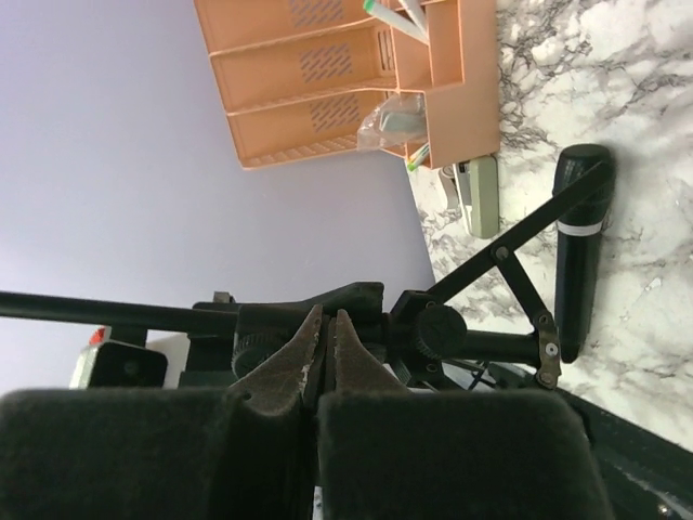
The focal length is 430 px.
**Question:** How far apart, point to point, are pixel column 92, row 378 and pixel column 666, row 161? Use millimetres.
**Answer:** Around 399 millimetres.

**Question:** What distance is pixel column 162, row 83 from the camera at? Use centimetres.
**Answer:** Around 70.6 centimetres.

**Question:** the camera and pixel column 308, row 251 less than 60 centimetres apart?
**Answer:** No.

